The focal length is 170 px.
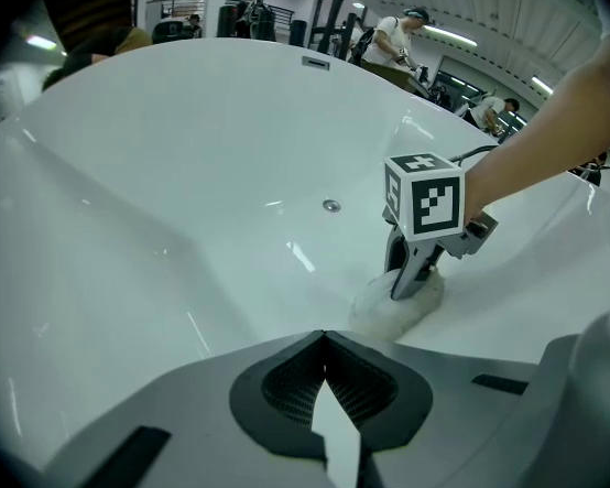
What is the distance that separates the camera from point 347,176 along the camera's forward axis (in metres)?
0.698

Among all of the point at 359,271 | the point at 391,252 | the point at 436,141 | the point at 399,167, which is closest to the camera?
the point at 399,167

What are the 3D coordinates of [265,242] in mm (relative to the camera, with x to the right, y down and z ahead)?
(-102, -3, 430)

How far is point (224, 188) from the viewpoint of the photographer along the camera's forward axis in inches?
16.13

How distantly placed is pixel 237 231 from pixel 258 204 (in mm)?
111

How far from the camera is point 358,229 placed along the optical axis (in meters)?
0.515

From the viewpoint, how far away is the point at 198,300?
30.2 centimetres

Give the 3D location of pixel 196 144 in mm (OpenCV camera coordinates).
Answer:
(-241, -218, 309)

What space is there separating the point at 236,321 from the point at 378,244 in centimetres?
43.7

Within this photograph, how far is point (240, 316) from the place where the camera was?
0.303 m

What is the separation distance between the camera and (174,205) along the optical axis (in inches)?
13.49

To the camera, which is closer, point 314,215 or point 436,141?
point 314,215

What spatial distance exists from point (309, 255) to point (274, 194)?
0.767ft

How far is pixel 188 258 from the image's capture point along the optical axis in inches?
14.20

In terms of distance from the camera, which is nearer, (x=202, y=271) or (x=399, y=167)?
(x=399, y=167)

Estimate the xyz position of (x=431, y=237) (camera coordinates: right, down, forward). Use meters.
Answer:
(0.129, -0.008, 0.144)

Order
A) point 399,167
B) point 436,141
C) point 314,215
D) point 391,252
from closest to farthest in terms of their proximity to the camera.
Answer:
point 399,167 → point 391,252 → point 314,215 → point 436,141

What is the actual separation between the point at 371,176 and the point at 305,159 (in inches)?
15.96

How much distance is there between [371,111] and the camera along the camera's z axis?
0.576 metres

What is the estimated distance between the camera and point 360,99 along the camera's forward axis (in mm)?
505

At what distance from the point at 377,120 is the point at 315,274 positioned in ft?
2.472

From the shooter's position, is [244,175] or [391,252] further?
[244,175]

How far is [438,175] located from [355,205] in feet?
1.584
